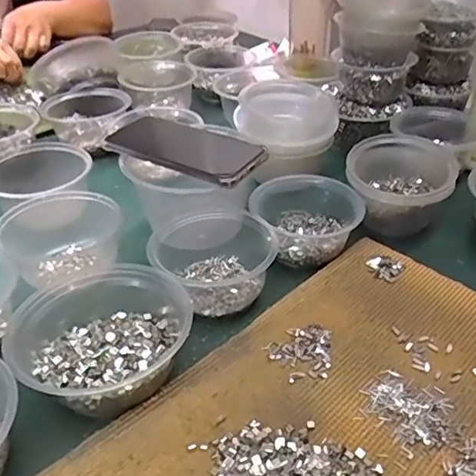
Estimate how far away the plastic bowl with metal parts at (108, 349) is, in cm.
42.8
